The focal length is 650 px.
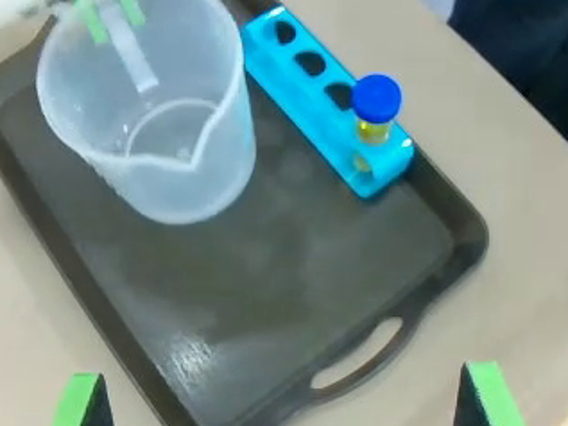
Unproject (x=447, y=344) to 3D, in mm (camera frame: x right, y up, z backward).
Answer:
(127, -103, -489)

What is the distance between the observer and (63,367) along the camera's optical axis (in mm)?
477

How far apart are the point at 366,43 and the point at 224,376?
323mm

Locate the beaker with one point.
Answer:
[138, 97]

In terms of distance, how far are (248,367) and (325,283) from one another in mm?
88

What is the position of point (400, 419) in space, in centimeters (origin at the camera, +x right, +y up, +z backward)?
(8.8, -15.6, -46.8)

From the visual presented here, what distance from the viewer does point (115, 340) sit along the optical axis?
45.9 centimetres

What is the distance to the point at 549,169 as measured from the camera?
21.43 inches

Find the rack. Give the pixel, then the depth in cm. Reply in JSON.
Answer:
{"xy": [319, 90], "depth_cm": 49.4}

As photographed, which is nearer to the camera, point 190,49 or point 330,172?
point 190,49

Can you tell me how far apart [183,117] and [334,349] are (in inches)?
8.17

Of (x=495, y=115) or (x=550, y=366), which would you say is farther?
(x=495, y=115)

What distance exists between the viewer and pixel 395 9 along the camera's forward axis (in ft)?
1.971

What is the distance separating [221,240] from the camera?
509mm

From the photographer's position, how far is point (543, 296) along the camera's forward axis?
503 millimetres

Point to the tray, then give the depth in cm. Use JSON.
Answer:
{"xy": [294, 348], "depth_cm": 48.2}

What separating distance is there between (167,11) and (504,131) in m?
0.350

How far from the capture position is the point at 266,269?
502 mm

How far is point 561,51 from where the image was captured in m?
0.660
